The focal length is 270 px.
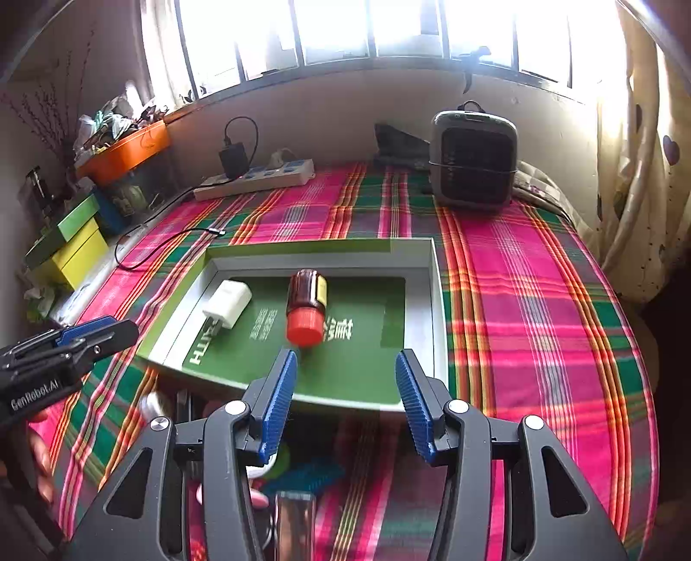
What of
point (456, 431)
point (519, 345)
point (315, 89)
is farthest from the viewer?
point (315, 89)

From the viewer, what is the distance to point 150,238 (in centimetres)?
40.6

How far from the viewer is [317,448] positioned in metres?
0.149

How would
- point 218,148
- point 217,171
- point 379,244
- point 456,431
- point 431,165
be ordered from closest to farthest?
point 456,431, point 379,244, point 431,165, point 218,148, point 217,171

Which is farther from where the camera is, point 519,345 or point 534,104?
point 534,104

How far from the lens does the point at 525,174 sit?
343 millimetres

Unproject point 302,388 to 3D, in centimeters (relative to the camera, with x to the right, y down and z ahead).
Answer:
(-3.0, 7.1, 18.0)

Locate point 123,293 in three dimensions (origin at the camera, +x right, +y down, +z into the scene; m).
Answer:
(-0.332, 0.007, 0.297)

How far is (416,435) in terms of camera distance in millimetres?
77

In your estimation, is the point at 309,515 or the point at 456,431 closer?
the point at 456,431

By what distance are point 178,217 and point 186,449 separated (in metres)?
0.522

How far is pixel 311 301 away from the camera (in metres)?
0.188

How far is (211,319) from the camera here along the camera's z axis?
22.7 centimetres

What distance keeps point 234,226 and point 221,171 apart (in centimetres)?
30.7

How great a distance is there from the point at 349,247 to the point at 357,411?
146 mm

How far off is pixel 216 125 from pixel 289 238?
0.418 m

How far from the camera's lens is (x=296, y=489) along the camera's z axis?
0.120 m

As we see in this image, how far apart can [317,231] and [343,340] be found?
16.6cm

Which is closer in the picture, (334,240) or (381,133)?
(334,240)

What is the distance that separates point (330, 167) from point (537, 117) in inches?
17.47

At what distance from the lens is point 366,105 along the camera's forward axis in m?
0.413

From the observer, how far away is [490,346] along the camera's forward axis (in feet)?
0.598

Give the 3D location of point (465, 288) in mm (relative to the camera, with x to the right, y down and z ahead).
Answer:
(111, 0, 225)
